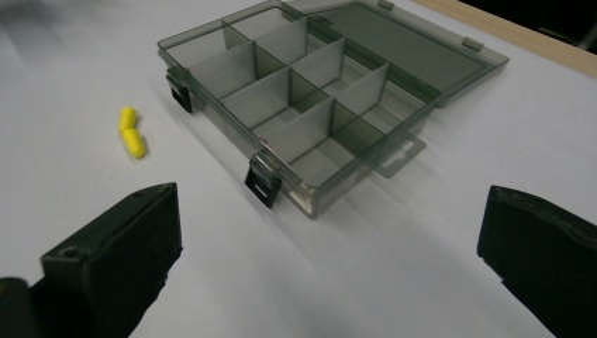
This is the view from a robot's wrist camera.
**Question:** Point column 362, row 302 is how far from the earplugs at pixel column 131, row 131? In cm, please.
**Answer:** 20.7 cm

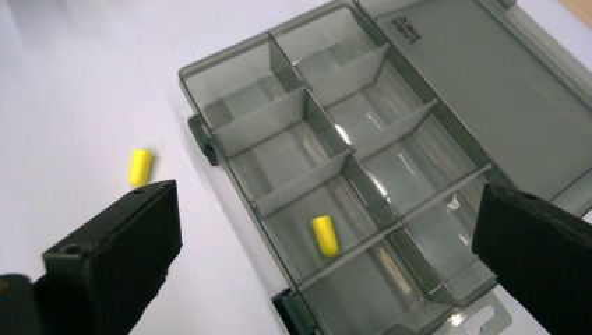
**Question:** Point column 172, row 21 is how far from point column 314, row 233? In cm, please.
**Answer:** 21.1 cm

